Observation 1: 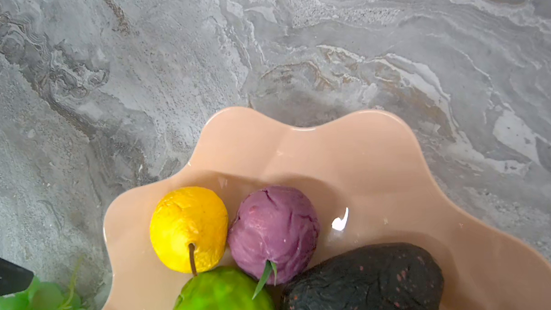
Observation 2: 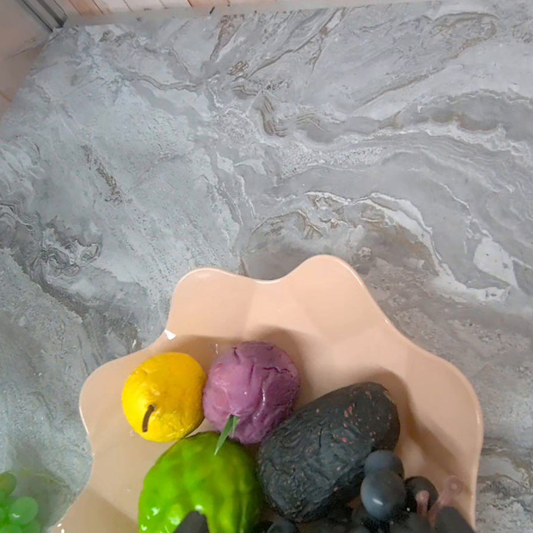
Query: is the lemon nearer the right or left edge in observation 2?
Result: Left
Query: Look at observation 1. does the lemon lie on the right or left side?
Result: Left
